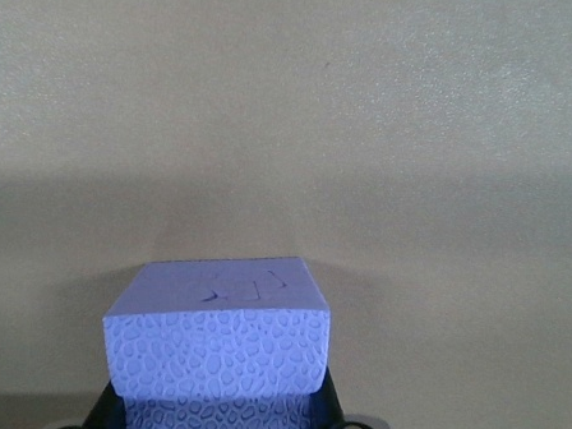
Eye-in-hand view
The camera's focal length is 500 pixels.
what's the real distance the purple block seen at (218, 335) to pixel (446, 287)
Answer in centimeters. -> 10.5 centimeters.
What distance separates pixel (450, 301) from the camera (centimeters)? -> 20.1 centimeters.
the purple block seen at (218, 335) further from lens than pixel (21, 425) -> No.
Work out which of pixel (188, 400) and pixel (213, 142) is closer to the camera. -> Pixel (188, 400).
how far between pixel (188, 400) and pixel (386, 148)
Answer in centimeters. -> 11.4 centimeters.
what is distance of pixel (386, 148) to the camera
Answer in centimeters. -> 19.0 centimeters.
